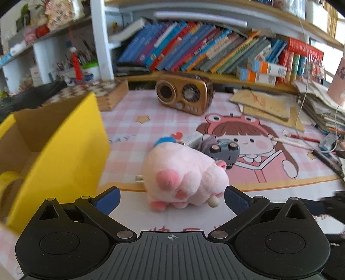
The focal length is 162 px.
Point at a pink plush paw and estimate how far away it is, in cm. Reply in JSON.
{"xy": [183, 178], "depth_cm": 15.9}
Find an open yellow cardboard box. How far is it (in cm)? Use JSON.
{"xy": [65, 151], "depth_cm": 14.8}
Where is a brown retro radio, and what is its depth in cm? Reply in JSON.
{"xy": [185, 94], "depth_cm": 34.8}
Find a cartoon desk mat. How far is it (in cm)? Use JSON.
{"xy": [269, 172], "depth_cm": 24.2}
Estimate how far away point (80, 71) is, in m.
0.493
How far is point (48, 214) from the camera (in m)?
0.069
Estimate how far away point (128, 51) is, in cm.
49.8
